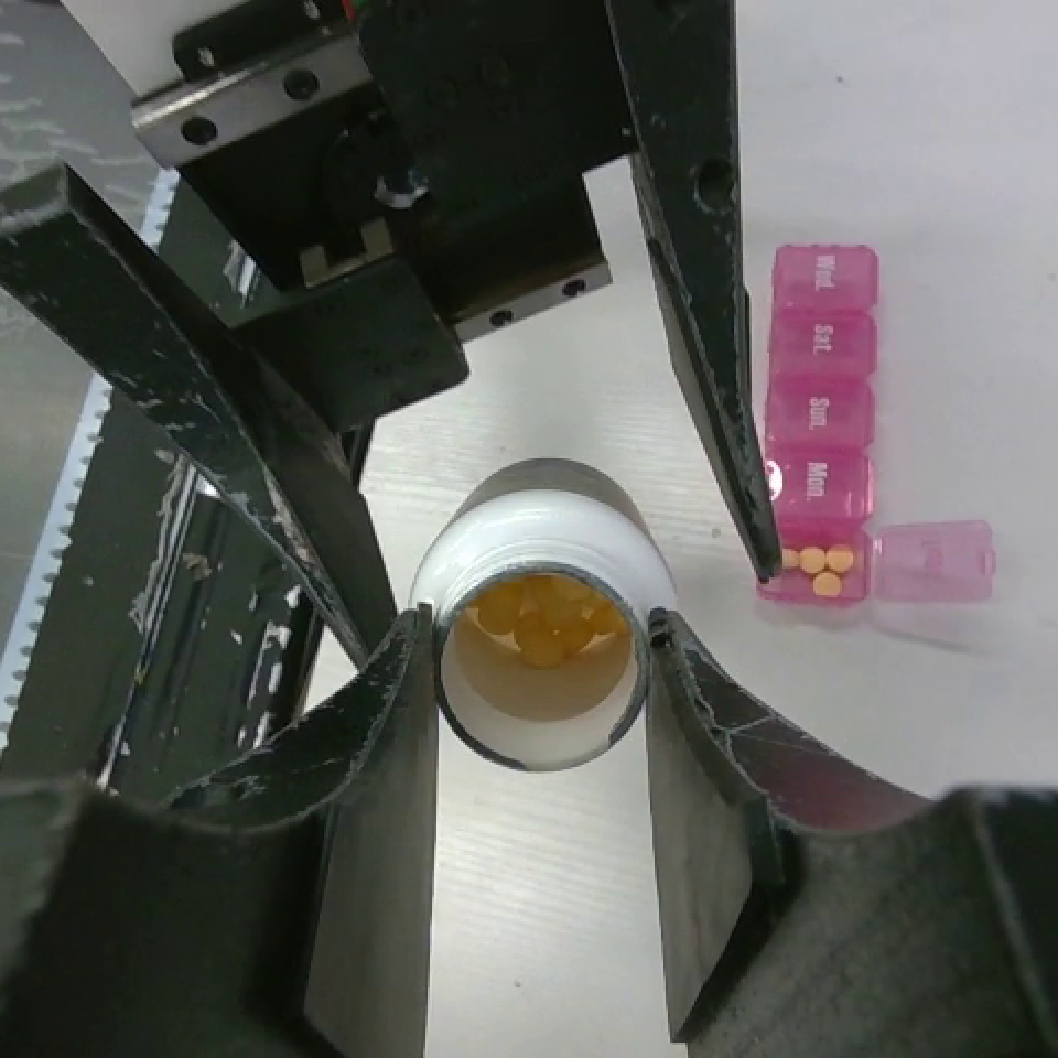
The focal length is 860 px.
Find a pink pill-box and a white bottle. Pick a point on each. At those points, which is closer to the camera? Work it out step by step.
Pink pill-box: pixel (942, 560), depth: about 28.9 cm
White bottle: pixel (549, 516), depth: about 14.7 cm
Comparison: 14.7 < 28.9
Closer: white bottle
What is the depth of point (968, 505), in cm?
32.5
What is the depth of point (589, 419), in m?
0.36
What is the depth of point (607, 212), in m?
0.38
